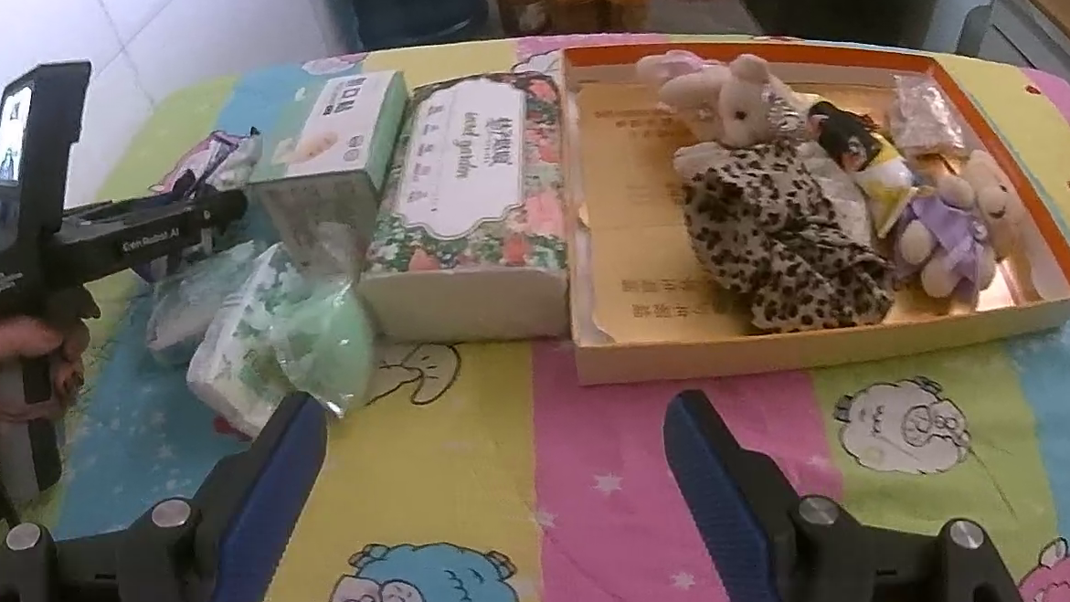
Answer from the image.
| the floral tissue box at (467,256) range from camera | 22.0 cm |
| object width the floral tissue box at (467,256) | 8.0 cm |
